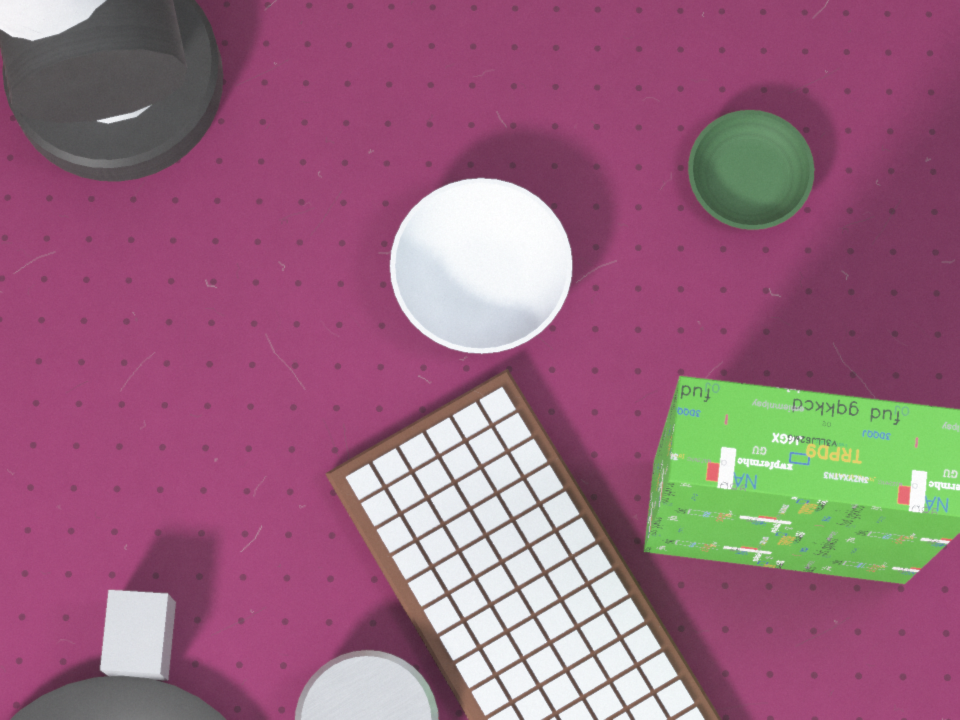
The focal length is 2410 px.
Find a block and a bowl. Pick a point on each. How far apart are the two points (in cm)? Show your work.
Block: pixel (138, 634), depth ≈ 143.1 cm
Bowl: pixel (751, 169), depth ≈ 153.1 cm
Gap in the image plane ≈ 47.1 cm
Depth gap = 153.1 - 143.1 = 10.0 cm
Distance = sqrt(gap in the image plane^2 + depth gap^2) = sqrt(47.1^2 + 10.0^2) = 48.1 cm
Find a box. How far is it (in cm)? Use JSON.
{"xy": [804, 480], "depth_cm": 125.8}
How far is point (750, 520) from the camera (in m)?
1.335
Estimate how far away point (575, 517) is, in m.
1.468
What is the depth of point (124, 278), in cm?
152.2
